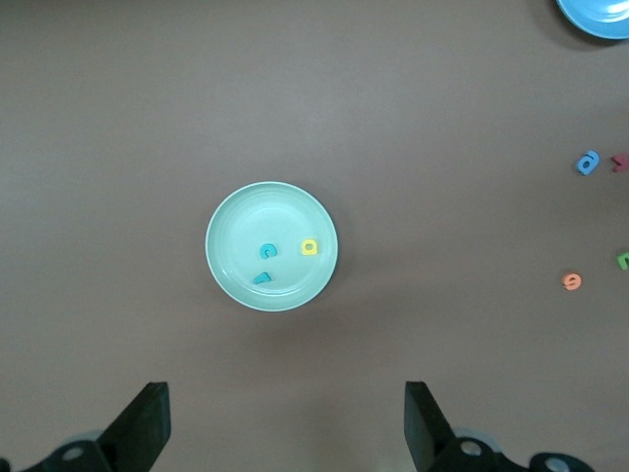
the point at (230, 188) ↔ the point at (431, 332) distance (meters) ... 0.391
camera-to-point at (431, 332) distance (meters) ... 0.641
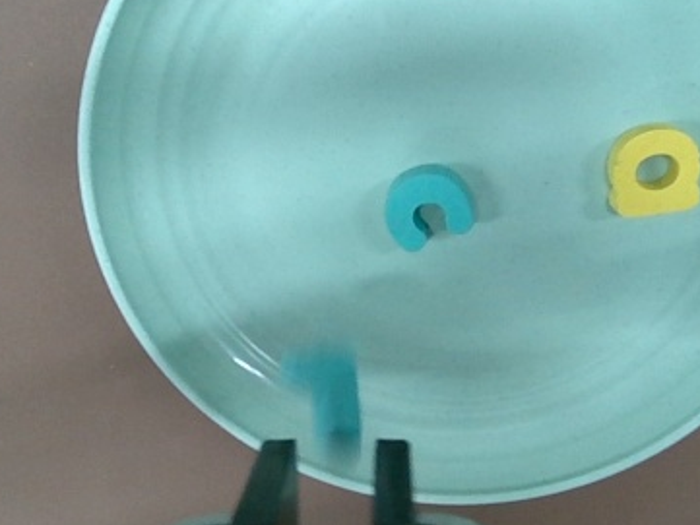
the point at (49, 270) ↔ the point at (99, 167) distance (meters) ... 0.059
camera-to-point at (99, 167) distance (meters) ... 0.198
